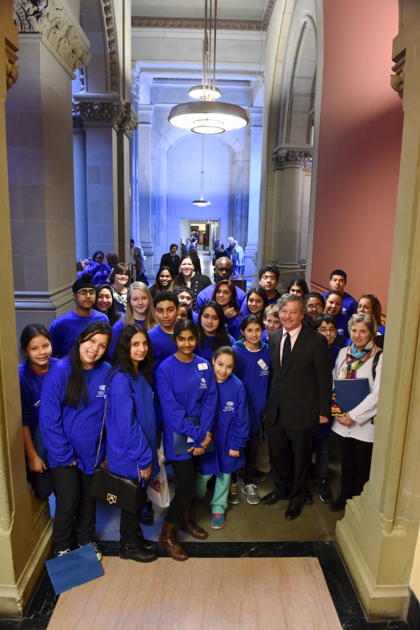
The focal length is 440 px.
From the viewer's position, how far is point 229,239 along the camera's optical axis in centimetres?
1545

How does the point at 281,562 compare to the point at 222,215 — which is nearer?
the point at 281,562

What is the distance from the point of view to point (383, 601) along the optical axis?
258 centimetres

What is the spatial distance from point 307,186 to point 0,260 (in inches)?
540

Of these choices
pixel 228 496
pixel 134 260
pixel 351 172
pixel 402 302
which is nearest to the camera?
pixel 402 302

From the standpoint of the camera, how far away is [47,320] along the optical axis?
464cm

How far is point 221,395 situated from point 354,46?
5.09m

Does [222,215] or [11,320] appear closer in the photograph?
[11,320]

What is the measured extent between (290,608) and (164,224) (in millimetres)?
21344

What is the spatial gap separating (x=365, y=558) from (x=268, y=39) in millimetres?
12674

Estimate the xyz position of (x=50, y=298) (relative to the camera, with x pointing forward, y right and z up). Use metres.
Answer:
(4.65, -1.70, 0.17)

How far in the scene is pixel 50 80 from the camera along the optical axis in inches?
179

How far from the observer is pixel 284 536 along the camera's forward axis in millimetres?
3242

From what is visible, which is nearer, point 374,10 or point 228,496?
point 228,496

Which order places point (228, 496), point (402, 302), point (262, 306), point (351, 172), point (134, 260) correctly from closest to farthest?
point (402, 302), point (228, 496), point (262, 306), point (351, 172), point (134, 260)

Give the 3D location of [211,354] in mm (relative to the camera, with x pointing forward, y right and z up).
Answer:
(3650, 16, -328)

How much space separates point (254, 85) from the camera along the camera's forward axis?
1756 centimetres

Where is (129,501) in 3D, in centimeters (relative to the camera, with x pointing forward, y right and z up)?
(271, -50, -115)

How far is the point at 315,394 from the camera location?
329 cm

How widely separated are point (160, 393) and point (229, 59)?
13.2 meters

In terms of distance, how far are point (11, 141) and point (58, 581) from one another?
13.0 ft

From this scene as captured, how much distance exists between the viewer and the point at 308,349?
10.6 feet

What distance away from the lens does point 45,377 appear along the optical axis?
9.09 ft
